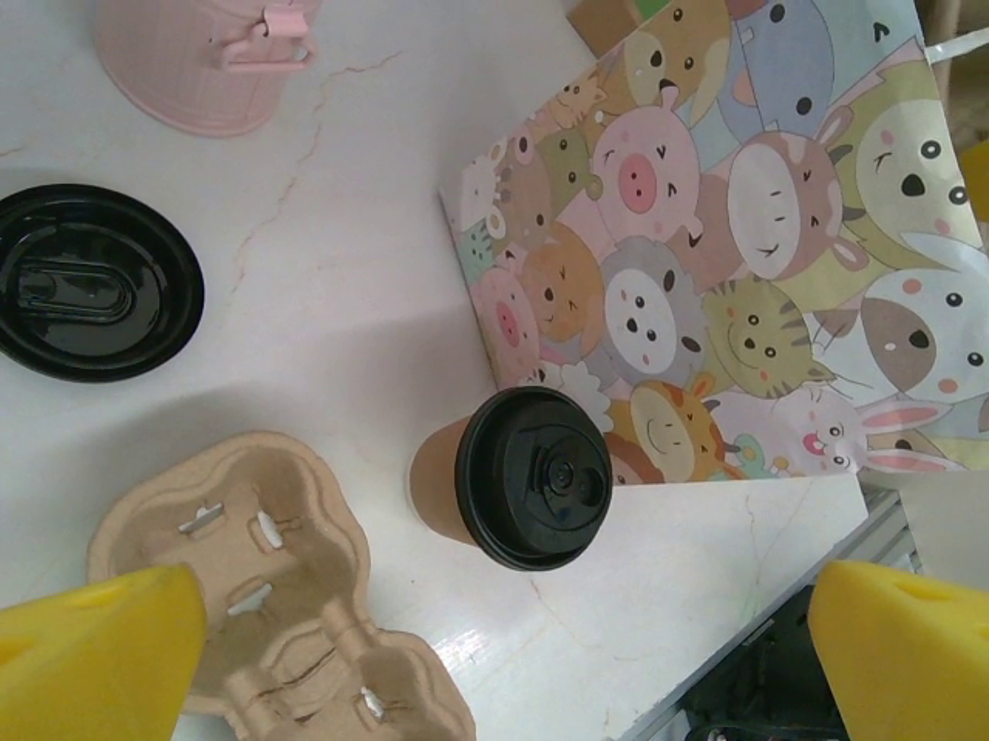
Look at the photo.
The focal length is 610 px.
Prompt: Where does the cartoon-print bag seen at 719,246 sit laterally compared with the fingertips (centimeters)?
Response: Looks like 9.1 centimeters to the right.

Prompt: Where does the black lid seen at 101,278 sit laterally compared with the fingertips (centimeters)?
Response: Looks like 18.6 centimeters to the left.

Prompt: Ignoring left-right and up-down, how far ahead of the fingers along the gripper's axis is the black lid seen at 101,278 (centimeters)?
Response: Close to 20.0 centimeters.

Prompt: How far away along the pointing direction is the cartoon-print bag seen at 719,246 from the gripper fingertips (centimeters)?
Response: Something like 18.2 centimeters.

